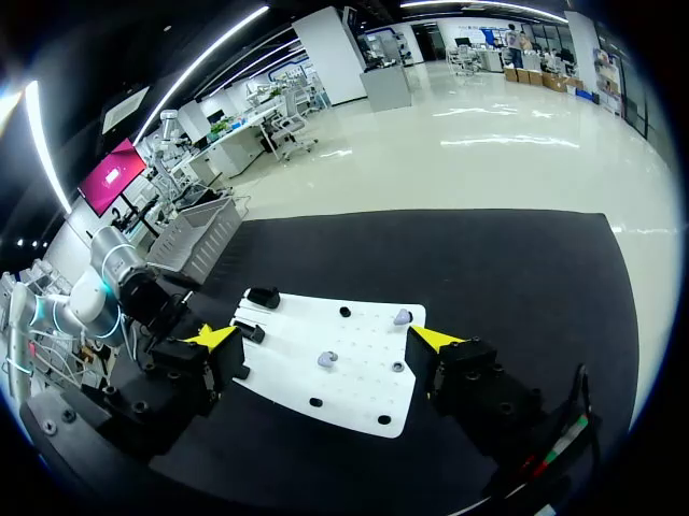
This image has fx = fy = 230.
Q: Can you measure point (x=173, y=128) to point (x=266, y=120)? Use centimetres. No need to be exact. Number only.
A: 151
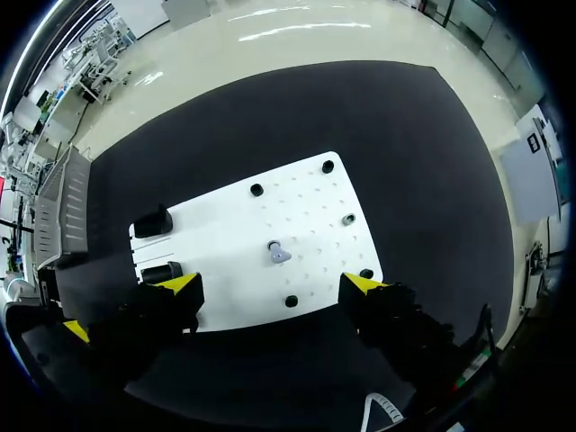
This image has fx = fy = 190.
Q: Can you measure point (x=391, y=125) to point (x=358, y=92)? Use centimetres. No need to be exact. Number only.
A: 7
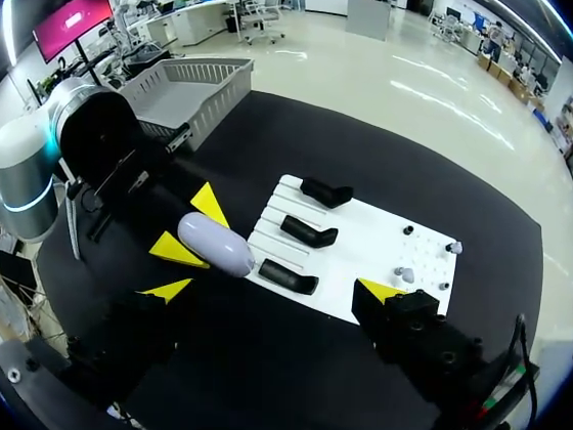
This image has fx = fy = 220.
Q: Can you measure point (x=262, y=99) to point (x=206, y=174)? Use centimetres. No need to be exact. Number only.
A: 21
